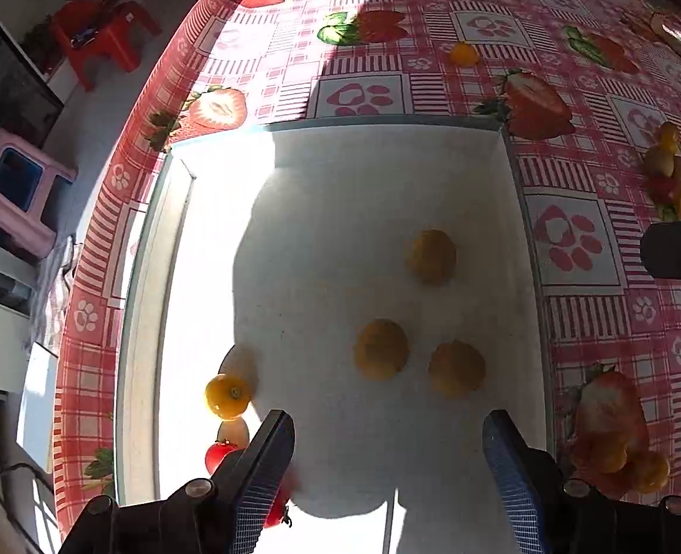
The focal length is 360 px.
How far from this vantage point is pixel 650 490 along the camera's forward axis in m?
0.113

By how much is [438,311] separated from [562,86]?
0.237 metres

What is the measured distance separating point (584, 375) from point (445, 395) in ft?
0.278

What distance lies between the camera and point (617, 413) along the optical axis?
14.7 centimetres

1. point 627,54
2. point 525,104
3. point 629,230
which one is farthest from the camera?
point 627,54

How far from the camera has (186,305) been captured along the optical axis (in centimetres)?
20.5

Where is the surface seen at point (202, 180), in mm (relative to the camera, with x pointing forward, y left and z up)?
(239, 99, 69)

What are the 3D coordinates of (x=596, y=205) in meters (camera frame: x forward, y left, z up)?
(0.195, -0.167, 0.053)

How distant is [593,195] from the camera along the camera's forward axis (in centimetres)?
19.8

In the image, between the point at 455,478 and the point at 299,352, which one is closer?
the point at 455,478

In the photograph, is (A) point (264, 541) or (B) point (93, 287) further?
(B) point (93, 287)

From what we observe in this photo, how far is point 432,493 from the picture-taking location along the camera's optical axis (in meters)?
0.148

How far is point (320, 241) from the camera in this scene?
0.677ft

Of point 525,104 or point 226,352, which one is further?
point 525,104

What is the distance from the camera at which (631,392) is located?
0.491 ft

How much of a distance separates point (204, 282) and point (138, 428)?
0.093m

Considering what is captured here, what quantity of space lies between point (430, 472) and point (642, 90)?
0.393 meters

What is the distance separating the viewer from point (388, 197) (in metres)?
0.211

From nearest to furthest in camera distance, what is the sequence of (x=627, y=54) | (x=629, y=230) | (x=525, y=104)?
(x=629, y=230)
(x=525, y=104)
(x=627, y=54)

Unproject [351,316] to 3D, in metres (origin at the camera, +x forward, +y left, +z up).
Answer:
(0.187, -0.006, -0.020)

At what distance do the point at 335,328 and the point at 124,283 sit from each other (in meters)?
0.141

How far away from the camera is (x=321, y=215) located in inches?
8.38

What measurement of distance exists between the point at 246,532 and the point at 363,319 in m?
0.128
